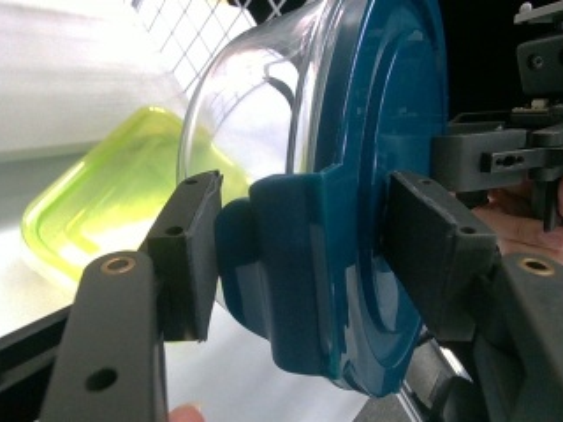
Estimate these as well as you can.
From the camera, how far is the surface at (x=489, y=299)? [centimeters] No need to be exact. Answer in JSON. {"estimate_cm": 7}
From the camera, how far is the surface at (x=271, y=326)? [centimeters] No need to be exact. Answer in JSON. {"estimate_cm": 10}
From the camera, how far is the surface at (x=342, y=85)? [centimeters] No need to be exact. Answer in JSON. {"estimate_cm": 10}
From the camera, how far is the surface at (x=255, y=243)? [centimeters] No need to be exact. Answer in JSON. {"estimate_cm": 10}
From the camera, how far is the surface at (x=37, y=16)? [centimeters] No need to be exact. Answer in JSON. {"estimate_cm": 30}
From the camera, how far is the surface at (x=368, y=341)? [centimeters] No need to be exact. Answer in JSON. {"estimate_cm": 12}
